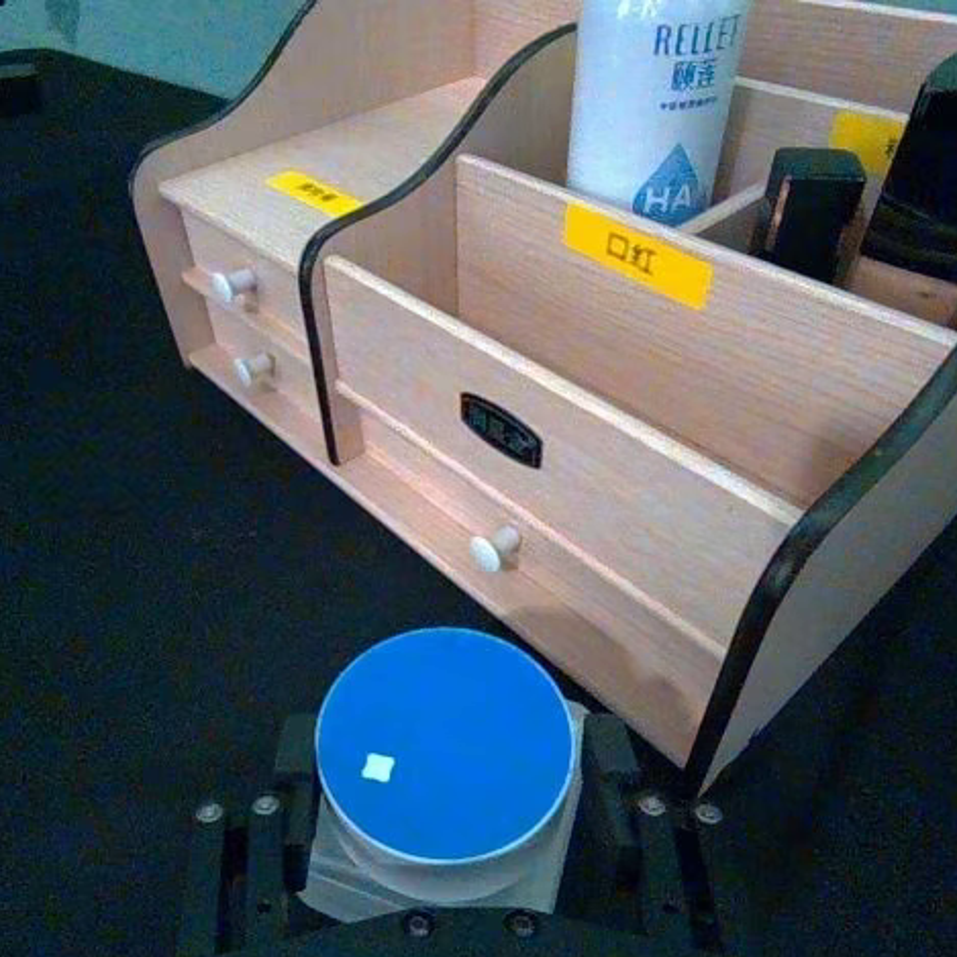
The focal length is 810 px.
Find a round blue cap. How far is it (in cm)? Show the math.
Pixel: (445, 739)
Edge pixels: (317, 745), (574, 745)
Span in pixels = 574 - 317 = 257 px
Actual span ~ 4.7 cm
Depth = focal length * actual span / span in pixels = 810 * 4.7 / 257 = 14.8 cm
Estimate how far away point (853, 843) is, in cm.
19.6
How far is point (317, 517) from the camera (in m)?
0.295
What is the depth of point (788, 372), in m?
0.204
